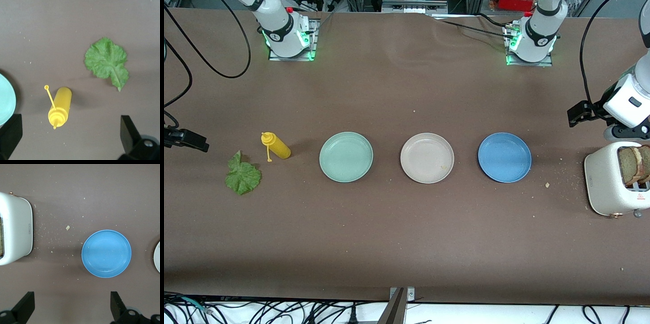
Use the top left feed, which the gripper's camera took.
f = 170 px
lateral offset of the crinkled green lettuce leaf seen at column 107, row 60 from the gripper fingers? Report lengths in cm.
Should be 8.5 cm right.
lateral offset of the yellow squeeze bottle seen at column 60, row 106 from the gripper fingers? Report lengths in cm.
Should be 4.3 cm left.
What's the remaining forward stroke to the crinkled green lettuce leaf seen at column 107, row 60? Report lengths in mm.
About 340 mm along the axis.
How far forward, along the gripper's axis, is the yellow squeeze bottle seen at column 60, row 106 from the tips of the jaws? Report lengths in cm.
The yellow squeeze bottle seen at column 60, row 106: 23.8 cm.
